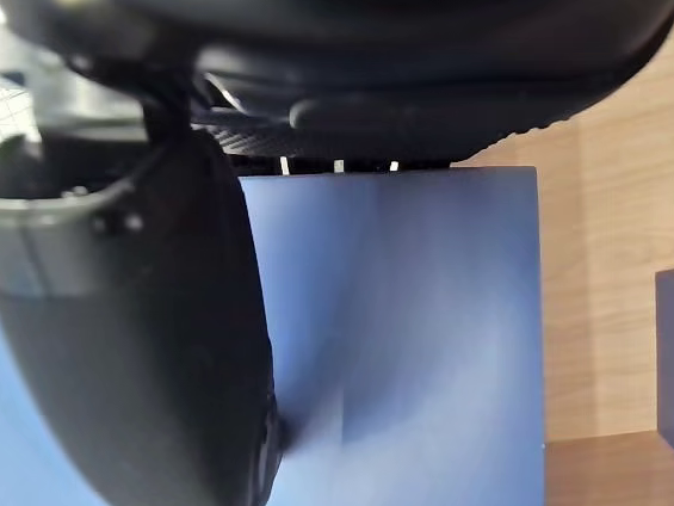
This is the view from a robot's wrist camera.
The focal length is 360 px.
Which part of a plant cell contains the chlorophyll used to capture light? Chlorophyll is contained in the chloroplasts of a plant cell.
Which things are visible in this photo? The photo shows black gripper parts, a flat blue panel, a light wood-grained surface and part of a dark object at the right edge.
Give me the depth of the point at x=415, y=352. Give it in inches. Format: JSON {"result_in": 3.8}
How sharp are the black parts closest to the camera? Somewhat blurred and soft.
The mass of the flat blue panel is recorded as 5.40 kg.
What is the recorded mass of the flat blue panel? The recorded mass of the flat blue panel is 5.40 kg.
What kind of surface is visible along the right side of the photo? A light brown, wood-grained surface.
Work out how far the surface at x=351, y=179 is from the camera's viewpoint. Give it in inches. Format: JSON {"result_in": 3.8}
